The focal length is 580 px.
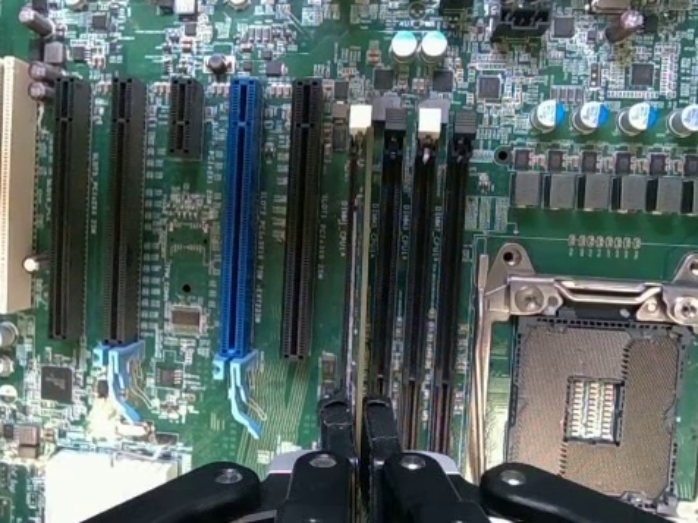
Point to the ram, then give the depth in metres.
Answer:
(352,274), 0.187 metres

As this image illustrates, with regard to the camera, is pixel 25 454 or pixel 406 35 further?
pixel 25 454

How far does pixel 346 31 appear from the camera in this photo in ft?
0.609

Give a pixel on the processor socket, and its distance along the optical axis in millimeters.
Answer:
[600, 391], 185 millimeters

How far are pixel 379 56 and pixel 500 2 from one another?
41mm

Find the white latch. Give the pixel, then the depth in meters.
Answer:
(358, 117), 0.170 meters

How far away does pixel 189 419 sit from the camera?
19.6 cm

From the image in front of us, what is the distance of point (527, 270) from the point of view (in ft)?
0.608

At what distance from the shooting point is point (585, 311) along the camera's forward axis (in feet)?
0.603

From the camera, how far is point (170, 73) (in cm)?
19.0

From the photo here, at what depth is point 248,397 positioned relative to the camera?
7.61 inches

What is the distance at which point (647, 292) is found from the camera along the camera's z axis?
182 millimetres

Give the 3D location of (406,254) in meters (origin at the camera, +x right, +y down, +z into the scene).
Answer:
(0.018, -0.002, 0.187)

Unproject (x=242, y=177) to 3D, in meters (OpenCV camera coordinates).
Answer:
(-0.034, -0.027, 0.184)

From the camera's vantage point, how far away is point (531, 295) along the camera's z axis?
7.20 inches

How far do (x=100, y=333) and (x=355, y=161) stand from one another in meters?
0.106

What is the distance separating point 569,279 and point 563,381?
32mm

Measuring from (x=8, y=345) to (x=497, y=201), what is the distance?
17.4cm

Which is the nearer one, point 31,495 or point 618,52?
point 618,52

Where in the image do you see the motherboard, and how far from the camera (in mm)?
(184, 268), 193 mm
